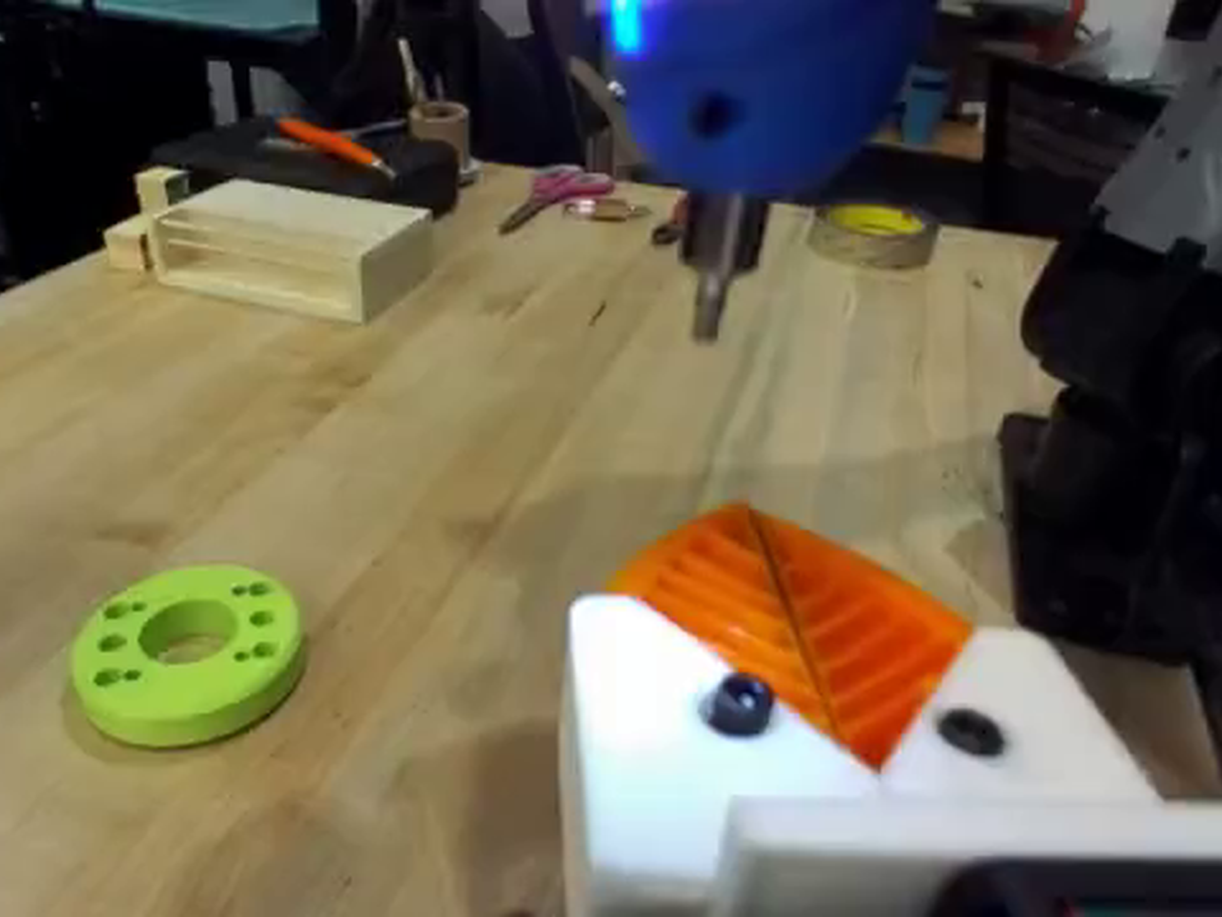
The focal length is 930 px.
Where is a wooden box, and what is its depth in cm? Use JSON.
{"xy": [276, 245], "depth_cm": 68.4}
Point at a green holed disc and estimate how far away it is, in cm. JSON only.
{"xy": [187, 650], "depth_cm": 38.5}
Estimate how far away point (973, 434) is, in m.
0.56
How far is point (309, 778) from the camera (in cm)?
33.8
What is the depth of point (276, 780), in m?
0.34
